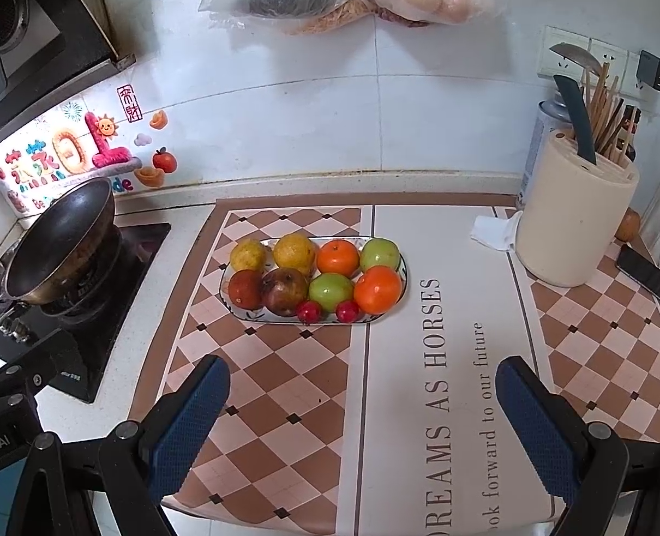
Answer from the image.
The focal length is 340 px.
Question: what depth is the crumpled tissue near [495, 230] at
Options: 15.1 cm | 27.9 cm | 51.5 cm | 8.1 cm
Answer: 51.5 cm

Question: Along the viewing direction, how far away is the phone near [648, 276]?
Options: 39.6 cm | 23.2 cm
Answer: 39.6 cm

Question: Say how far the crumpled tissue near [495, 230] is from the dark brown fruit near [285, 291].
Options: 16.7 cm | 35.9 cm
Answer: 35.9 cm

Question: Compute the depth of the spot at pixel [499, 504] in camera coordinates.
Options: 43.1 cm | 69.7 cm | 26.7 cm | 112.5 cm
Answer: 26.7 cm

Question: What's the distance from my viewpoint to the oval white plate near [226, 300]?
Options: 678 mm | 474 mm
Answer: 474 mm

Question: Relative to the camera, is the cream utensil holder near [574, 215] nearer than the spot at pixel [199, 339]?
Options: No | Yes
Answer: Yes

